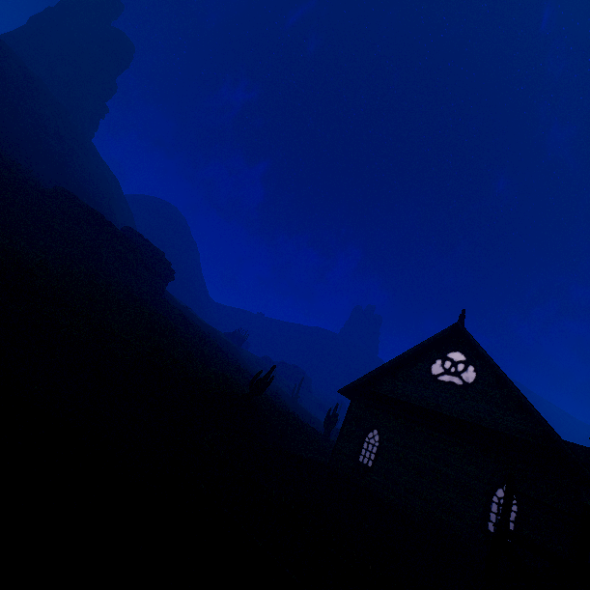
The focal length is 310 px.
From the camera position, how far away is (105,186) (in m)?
57.2

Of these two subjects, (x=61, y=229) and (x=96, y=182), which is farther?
(x=96, y=182)

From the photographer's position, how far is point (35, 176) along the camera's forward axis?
36.7 m

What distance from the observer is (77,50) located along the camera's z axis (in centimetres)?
5811

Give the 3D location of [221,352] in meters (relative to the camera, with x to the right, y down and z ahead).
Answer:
(-9.79, 7.75, 41.00)

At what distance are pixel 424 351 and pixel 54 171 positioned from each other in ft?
176

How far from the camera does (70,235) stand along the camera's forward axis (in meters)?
26.1

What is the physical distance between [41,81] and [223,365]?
5564cm

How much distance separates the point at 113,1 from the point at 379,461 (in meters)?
95.3

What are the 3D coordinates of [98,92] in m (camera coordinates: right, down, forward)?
(-39.13, -40.37, 60.53)

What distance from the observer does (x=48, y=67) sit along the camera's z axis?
55349 mm

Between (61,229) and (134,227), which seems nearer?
(61,229)

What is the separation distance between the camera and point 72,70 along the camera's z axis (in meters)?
57.5

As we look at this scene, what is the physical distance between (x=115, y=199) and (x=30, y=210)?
39196 millimetres

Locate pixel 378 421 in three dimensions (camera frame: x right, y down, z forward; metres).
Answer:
(4.50, 6.90, 16.97)

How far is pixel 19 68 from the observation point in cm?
4420

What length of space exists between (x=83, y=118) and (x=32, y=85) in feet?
45.7

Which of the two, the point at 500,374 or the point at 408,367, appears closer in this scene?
the point at 500,374

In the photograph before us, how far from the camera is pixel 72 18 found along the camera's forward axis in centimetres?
5831

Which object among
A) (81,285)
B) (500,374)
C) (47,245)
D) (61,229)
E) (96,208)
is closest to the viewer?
(500,374)

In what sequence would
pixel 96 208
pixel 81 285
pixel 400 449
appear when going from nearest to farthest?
pixel 400 449, pixel 81 285, pixel 96 208

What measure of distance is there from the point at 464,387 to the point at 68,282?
2300 cm

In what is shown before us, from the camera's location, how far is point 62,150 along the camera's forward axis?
48.3m
